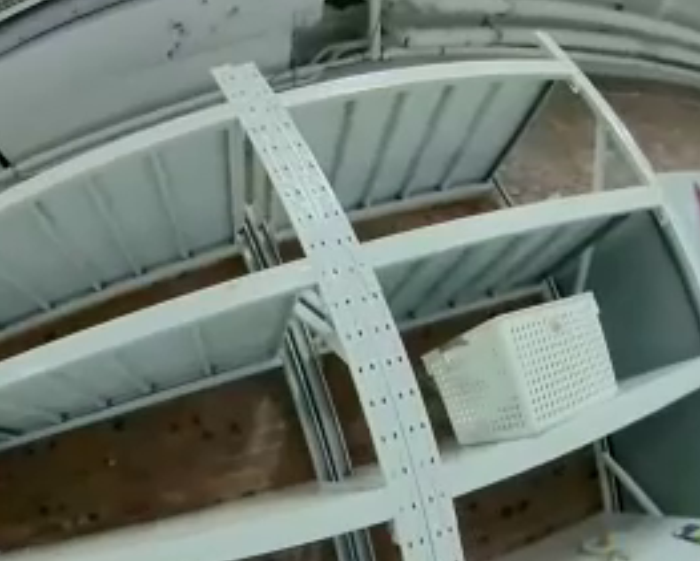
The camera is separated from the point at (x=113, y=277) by 123 cm.
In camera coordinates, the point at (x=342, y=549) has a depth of 106 cm.
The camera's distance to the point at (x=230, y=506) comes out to 92 cm.
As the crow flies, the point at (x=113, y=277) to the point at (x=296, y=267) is 82 cm.
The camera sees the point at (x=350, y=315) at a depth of 74 cm.
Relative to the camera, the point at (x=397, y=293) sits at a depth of 116 cm.
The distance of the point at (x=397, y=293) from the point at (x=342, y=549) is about 74 cm.
